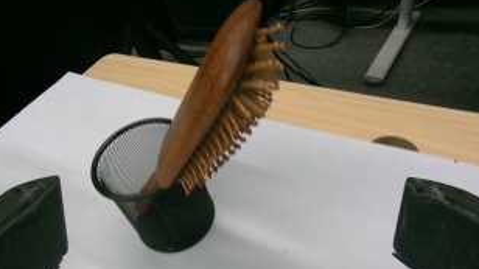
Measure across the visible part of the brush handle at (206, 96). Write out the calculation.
Real size ≈ 13.0 cm
Endpoints: (160, 187), (256, 1)
Size in pixels = √((256 − 160)² + (187 − 1)²) = 209 px
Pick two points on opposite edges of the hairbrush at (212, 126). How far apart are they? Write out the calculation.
Real size ≈ 11.0 cm
Endpoints: (182, 186), (264, 28)
Size in pixels = √((264 − 182)² + (186 − 28)²) = 178 px
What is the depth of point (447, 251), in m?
0.074
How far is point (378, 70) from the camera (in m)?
1.300
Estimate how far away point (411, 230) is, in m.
0.083
